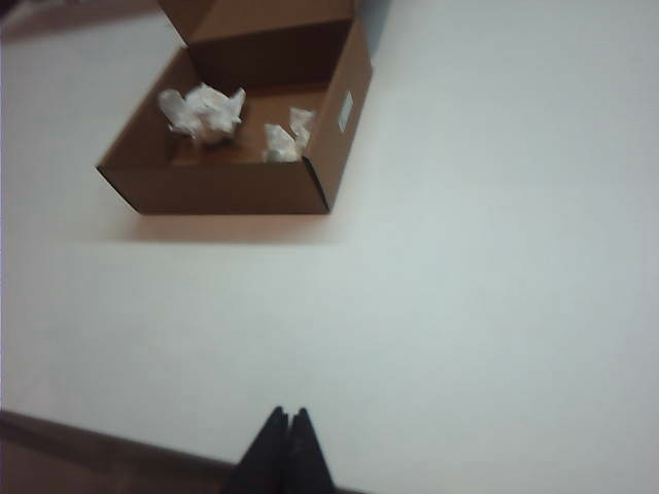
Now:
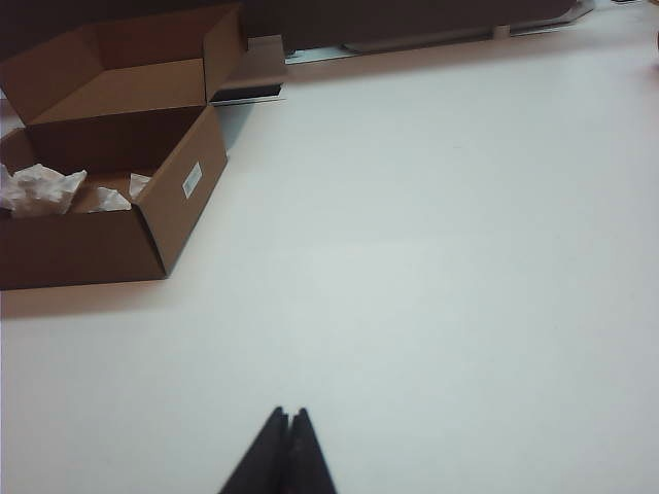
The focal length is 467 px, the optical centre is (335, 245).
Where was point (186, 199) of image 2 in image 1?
[342, 133]
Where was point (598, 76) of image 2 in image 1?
out of view
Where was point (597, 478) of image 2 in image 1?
out of view
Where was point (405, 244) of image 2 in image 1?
[563, 191]
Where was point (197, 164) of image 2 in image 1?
[348, 93]
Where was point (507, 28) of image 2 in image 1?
out of view
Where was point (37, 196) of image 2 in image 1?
[212, 126]
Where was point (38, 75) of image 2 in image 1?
out of view
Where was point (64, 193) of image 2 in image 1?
[233, 123]
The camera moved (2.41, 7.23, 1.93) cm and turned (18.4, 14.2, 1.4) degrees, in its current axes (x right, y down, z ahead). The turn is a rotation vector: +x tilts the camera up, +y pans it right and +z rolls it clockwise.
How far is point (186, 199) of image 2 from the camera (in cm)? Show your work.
In image 1: (342, 133)
Lens distortion: small
Without the rotation = (342, 133) rotated by (-18.4, -14.2, -1.4) degrees = (224, 286)
Parallax in y = 286 - 199 = 87 px
Pixels from centre = 286 - 245 = 41 px
Depth = (focal length * move down - pixels from centre * move ahead) / parallax = (467 * 7.23 - 41 * 1.93) / 87 = (3376.41 - 79.13) / 87 = 3297.28 / 87 = 37.9 cm
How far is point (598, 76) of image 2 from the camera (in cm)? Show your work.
In image 1: out of view, so can't triangulate
Depth ≈ 55.0 cm
